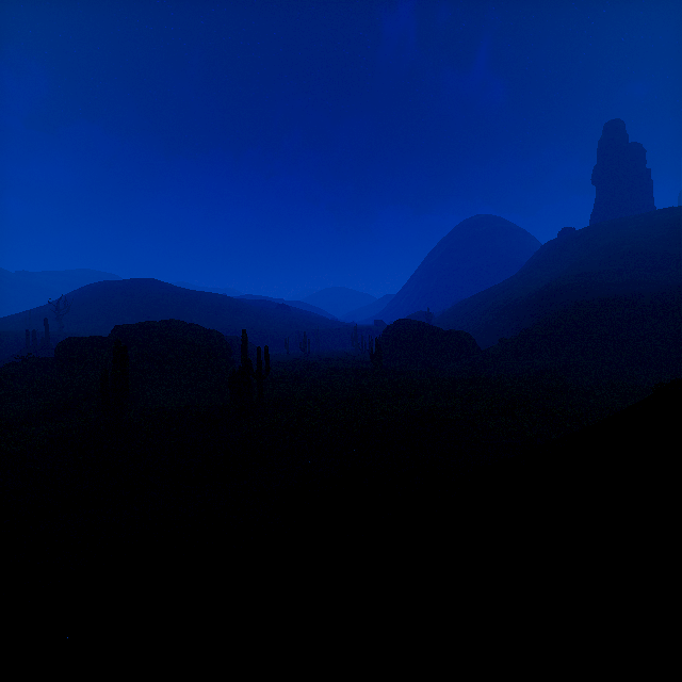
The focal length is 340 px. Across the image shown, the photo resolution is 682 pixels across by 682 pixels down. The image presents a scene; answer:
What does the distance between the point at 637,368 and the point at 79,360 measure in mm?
39099

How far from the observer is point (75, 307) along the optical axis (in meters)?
73.4

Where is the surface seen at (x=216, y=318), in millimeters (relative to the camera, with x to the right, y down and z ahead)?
(-28533, -5266, 78375)

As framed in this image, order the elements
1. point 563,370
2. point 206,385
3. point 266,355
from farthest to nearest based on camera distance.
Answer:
point 563,370 → point 206,385 → point 266,355

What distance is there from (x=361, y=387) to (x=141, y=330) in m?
19.0

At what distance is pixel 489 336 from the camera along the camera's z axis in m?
54.0

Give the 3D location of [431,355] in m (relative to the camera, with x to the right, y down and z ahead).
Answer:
(9.58, 1.53, 36.28)

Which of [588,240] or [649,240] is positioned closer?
[649,240]

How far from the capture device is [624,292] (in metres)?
38.9

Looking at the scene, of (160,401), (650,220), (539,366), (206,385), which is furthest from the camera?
(650,220)

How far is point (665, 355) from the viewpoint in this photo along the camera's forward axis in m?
26.0

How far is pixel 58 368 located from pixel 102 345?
9.32 ft

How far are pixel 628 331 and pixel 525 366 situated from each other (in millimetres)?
10807

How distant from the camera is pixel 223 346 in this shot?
93.6 feet

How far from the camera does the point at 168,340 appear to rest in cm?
2609

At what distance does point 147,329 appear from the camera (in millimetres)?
28281

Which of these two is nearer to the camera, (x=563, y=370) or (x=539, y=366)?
(x=563, y=370)

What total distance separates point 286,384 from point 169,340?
9.86m

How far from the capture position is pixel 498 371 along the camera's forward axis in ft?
90.4

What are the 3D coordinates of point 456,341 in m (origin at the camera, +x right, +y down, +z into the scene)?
(12.08, 0.06, 35.62)

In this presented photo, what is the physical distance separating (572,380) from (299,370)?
22.0 metres

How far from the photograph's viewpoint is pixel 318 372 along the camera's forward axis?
1215 inches

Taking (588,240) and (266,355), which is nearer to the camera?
(266,355)
